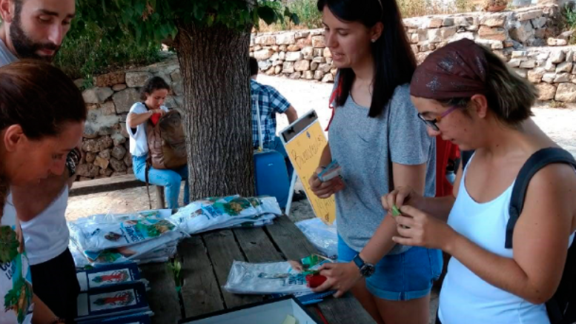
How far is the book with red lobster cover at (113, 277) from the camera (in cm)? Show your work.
Edge pixels: (77, 281), (140, 270)
Physical span ≈ 22.4 cm
Apparent span = √((140 − 77)² + (281 − 270)²) = 64 px
Focal length ≈ 580 px
Distance = focal length × physical span / apparent span = 580 × 22.4 / 64 = 203.0 cm
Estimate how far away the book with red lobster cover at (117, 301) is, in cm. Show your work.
Edge pixels: (76, 307), (147, 296)
Physical span ≈ 22.9 cm
Apparent span = √((147 − 76)² + (307 − 296)²) = 72 px
Distance = focal length × physical span / apparent span = 580 × 22.9 / 72 = 184.5 cm
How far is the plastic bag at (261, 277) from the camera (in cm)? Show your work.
Edge pixels: (223, 288), (310, 288)
Physical span ≈ 29.8 cm
Apparent span = 310 − 223 = 87 px
Distance = focal length × physical span / apparent span = 580 × 29.8 / 87 = 198.7 cm
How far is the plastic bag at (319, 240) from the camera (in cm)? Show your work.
Edge pixels: (300, 220), (336, 258)
Physical span ≈ 30.8 cm
Apparent span = √((336 − 300)² + (258 − 220)²) = 52 px
Distance = focal length × physical span / apparent span = 580 × 30.8 / 52 = 343.5 cm
